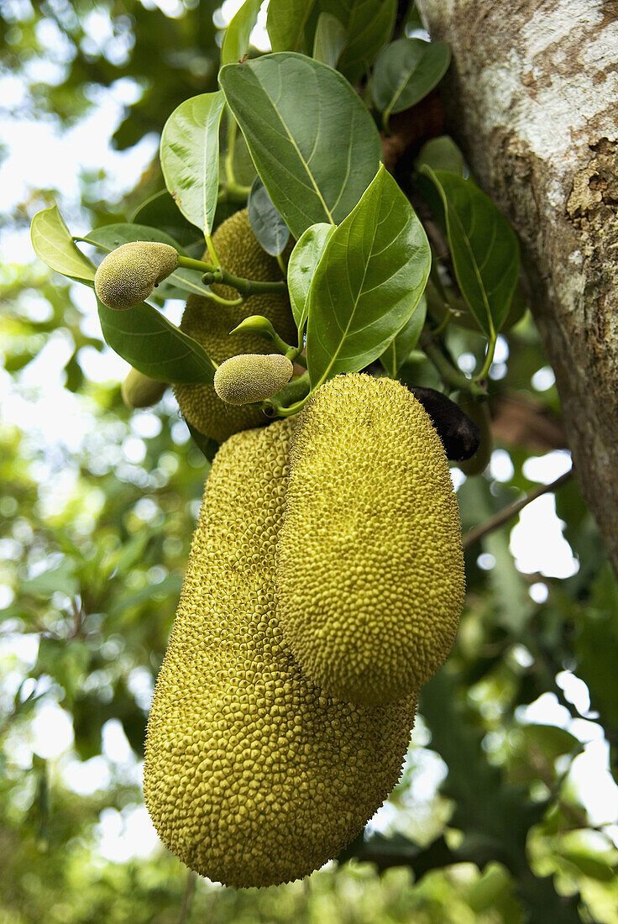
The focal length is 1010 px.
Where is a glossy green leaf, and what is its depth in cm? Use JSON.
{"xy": [366, 280], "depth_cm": 77.4}
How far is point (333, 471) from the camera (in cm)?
71.2
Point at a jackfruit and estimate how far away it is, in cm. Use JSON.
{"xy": [255, 704], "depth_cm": 72.2}
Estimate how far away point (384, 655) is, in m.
0.659
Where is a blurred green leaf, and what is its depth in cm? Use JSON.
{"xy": [304, 136], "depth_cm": 84.2}
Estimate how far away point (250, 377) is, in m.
0.715
